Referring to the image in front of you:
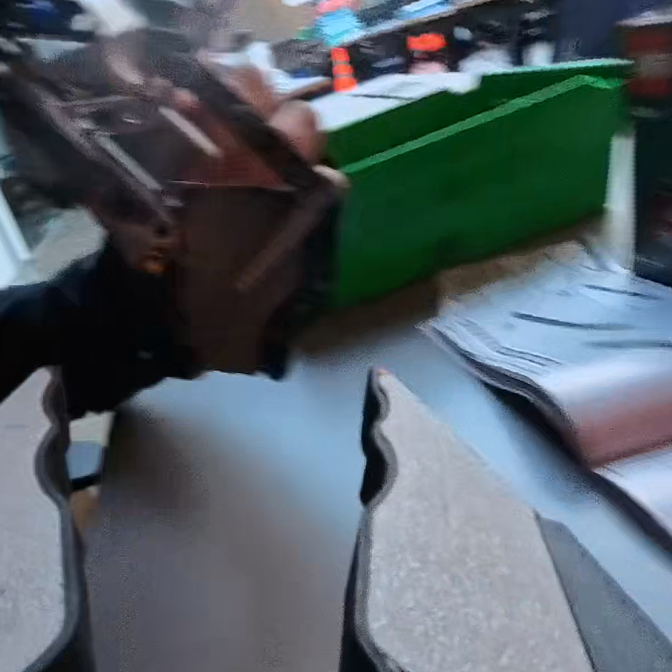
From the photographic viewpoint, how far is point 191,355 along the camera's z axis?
18.8 centimetres

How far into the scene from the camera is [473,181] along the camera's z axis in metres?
0.517

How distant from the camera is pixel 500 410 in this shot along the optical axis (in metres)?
0.345

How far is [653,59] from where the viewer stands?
0.391 metres

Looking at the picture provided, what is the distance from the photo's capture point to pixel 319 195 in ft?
0.550

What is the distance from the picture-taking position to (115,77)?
0.168m

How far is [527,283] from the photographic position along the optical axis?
477 mm

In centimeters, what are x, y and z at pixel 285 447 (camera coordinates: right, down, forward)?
(-3.2, 6.6, 35.5)

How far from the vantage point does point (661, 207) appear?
0.416 meters

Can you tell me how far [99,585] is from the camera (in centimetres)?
27.7
